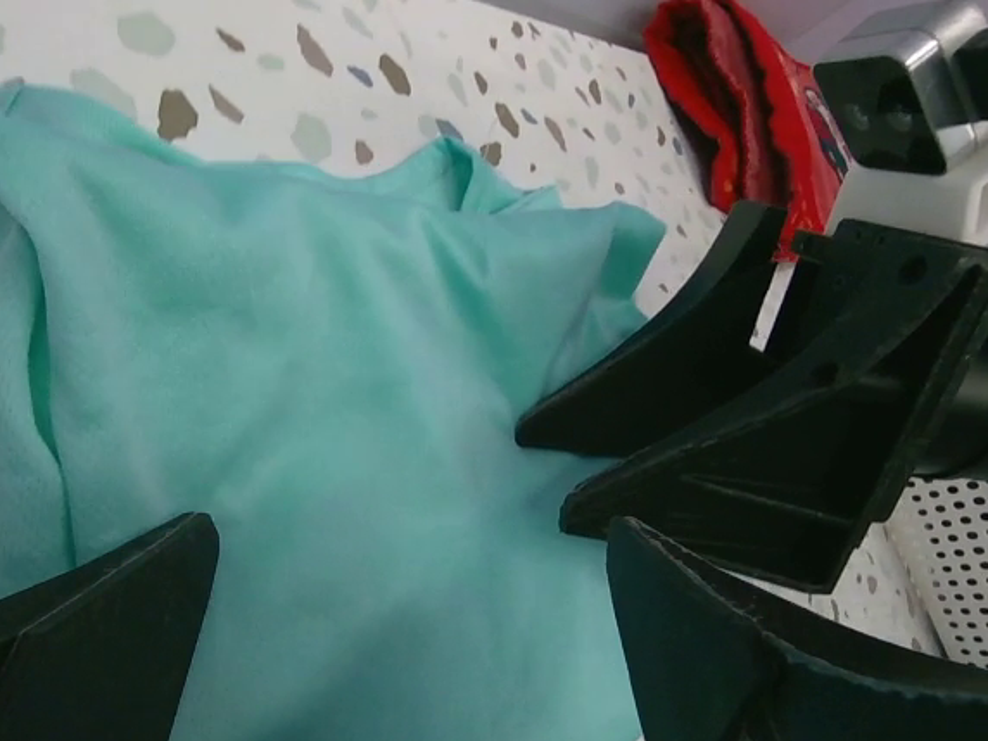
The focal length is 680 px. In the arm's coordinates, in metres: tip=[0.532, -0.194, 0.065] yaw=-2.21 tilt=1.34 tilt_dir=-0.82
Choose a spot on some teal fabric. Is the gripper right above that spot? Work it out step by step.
Teal fabric: pixel (294, 353)
Where the gripper would land: (324, 561)
Offset right in the picture ≈ -0.019 m
Offset up in the picture ≈ 0.049 m
Picture right, in the arm's axes = (cos(yaw), sin(yaw)) = (cos(-2.21), sin(-2.21)) = (-0.597, -0.803)
Picture up, in the arm's axes = (-sin(yaw), cos(yaw)) = (0.803, -0.597)
Move = offset right · picture right + offset up · picture up = -0.019 · (-0.597, -0.803) + 0.049 · (0.803, -0.597) = (0.051, -0.014) m
Goal = tip + move = (0.532, -0.194) + (0.051, -0.014) = (0.583, -0.208) m
Length of the move = √(0.051² + (-0.014)²) = 0.053 m
Lined up (within 0.02 m)? 0.053 ≥ 0.02, so no
